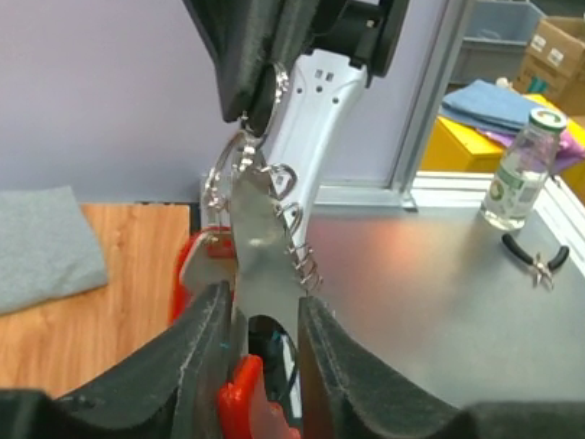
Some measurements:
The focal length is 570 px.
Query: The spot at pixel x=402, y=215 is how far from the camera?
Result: 0.821 m.
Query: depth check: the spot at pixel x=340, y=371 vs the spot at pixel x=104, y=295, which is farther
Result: The spot at pixel x=104, y=295.
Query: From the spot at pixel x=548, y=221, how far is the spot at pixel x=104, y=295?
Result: 0.639 m.
